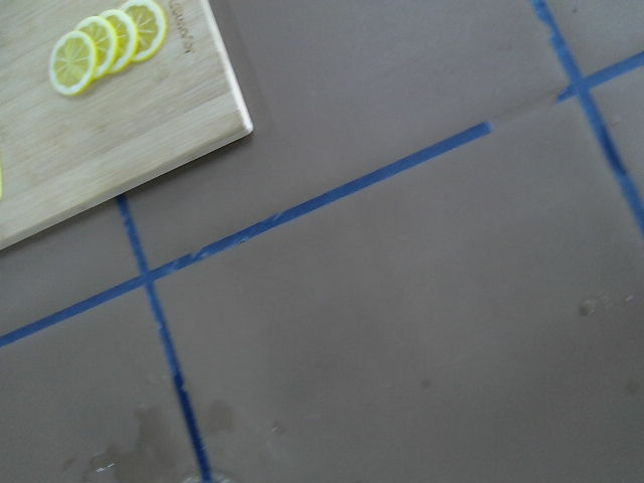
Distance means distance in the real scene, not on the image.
Question: What's the length of the vector from pixel (345, 350) to pixel (555, 446)?
Answer: 17.2 cm

Question: What's the length of the vector from pixel (139, 206) to pixel (318, 234)?
Answer: 17.4 cm

Question: What's the length of the vector from pixel (131, 420) to pixel (187, 18)?
Answer: 36.7 cm

Question: Give me the range from the camera to pixel (421, 311).
Answer: 37.5 cm

Question: If I'm looking through this camera, how far away is pixel (139, 206)?
Answer: 43.5 cm

